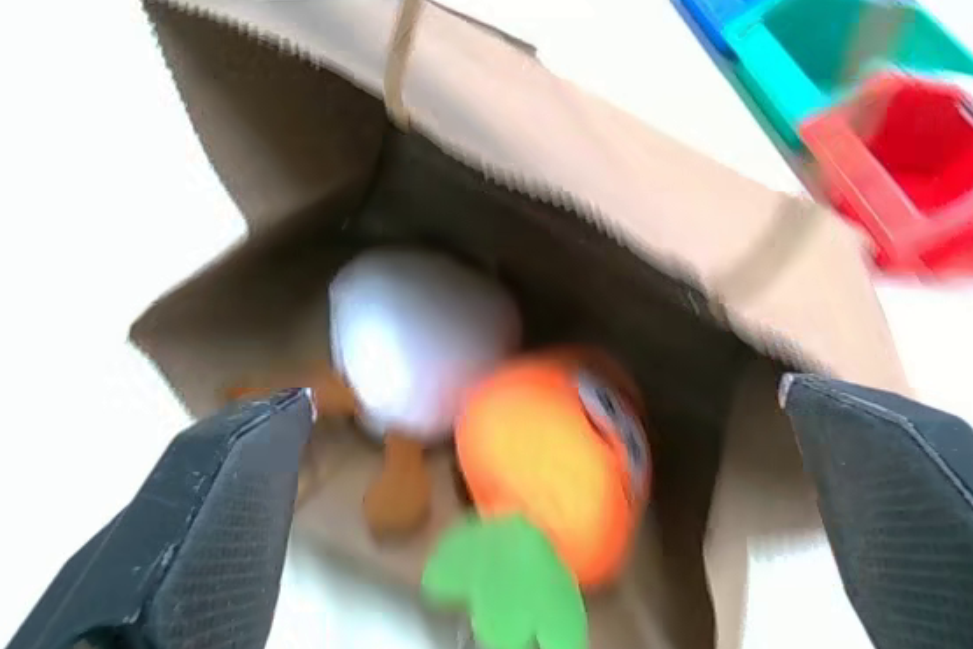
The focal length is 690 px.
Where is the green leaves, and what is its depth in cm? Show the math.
Location: (505, 588)
Edge pixels: (477, 641), (559, 559)
Size in pixels = sqrt((559 - 477)**2 + (641 - 559)**2) = 116 px
True size ~ 2.8 cm
Distance = focal length * true size / size in pixels = 690 * 2.8 / 116 = 16.7 cm
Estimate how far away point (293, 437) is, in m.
0.096
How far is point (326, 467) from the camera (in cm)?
20.5
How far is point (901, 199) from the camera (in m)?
0.377
